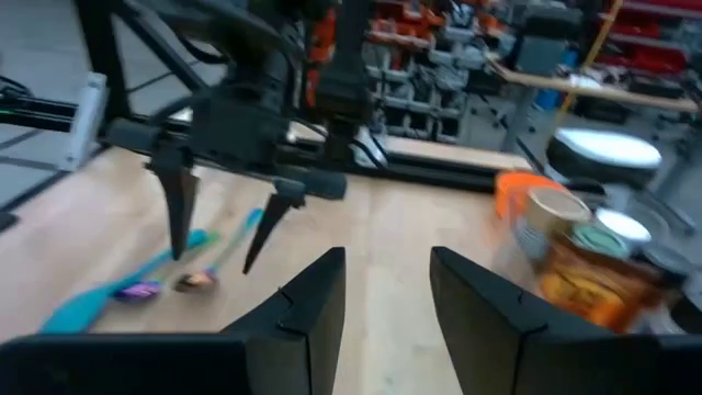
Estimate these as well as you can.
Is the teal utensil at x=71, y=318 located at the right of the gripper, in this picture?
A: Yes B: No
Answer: B
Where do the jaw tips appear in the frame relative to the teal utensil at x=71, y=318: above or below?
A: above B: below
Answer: A
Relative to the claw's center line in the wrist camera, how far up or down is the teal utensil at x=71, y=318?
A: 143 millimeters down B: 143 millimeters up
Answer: A
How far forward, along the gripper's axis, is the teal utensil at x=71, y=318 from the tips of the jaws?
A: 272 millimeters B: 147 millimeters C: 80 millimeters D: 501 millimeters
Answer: B
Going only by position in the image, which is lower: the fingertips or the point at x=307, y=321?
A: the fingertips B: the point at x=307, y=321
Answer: B
